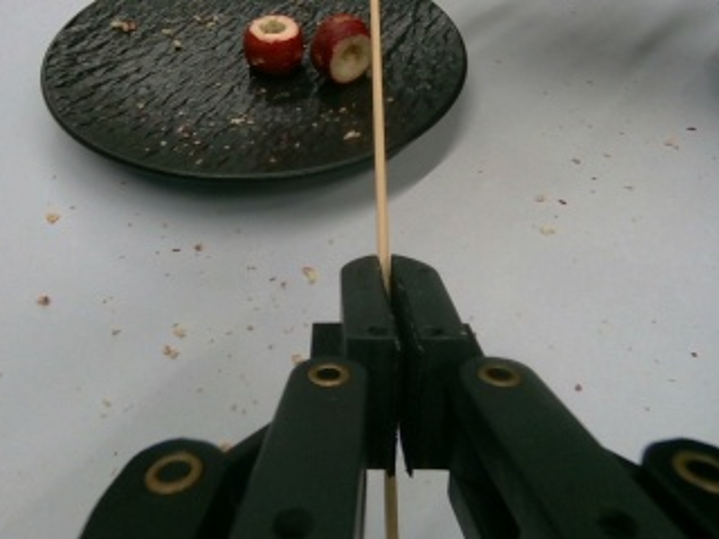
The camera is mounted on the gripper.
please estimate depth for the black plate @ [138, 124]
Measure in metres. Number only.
0.212

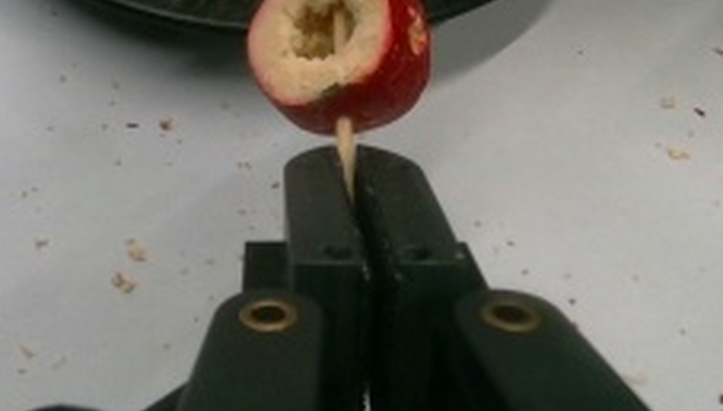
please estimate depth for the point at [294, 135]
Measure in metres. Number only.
0.184

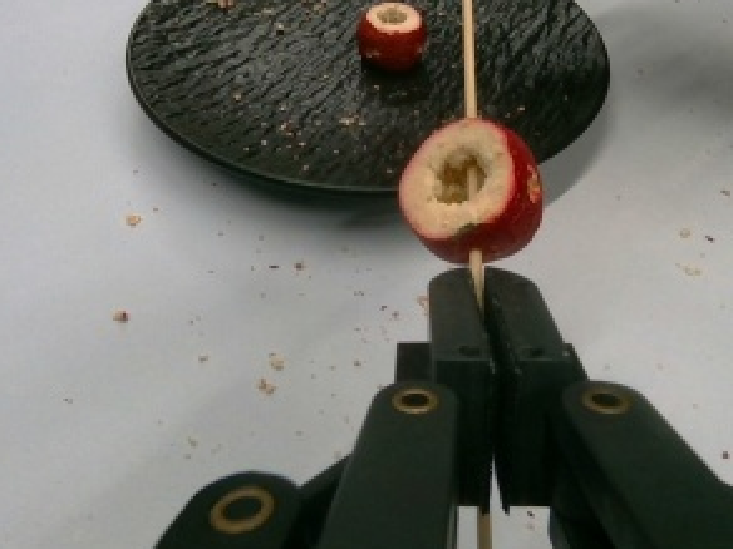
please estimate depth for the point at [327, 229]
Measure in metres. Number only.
0.204

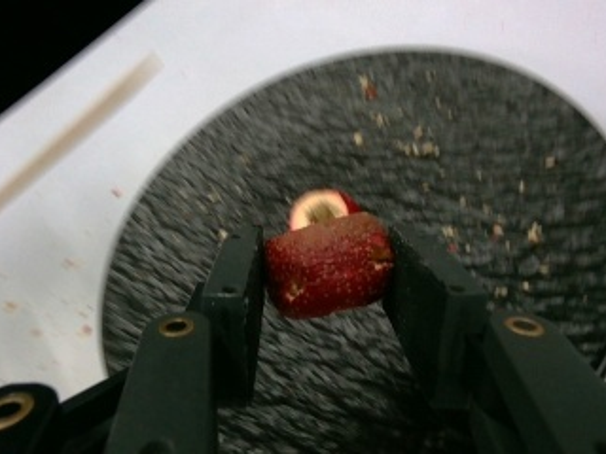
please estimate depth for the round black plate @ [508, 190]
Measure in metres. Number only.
0.153

